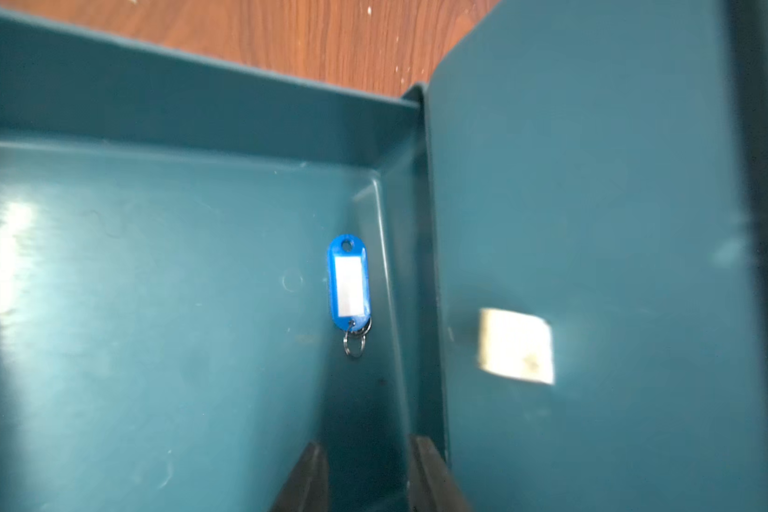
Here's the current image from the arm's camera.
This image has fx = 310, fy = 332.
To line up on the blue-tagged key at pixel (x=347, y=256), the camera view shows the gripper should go up.
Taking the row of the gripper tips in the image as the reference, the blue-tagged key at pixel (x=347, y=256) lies above it.
